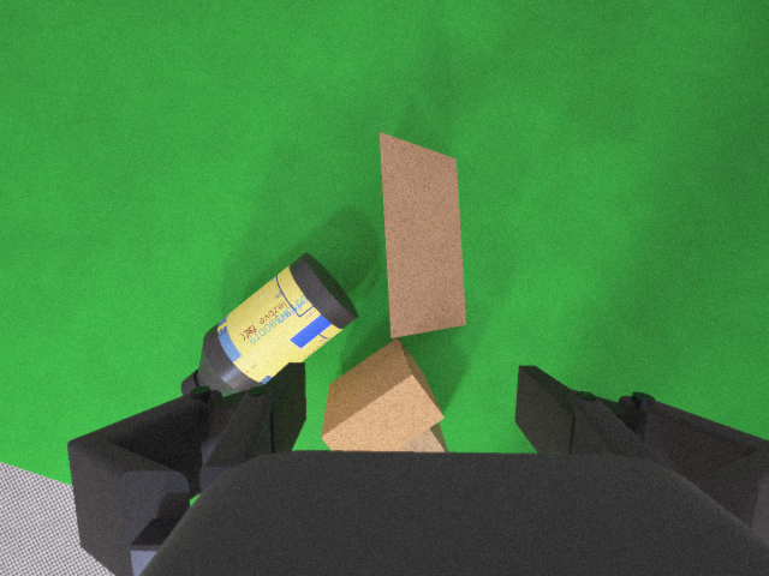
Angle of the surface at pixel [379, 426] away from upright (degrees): 76 degrees
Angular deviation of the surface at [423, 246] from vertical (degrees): 49 degrees
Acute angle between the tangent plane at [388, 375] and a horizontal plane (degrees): 76 degrees
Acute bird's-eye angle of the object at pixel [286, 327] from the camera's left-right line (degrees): 38 degrees
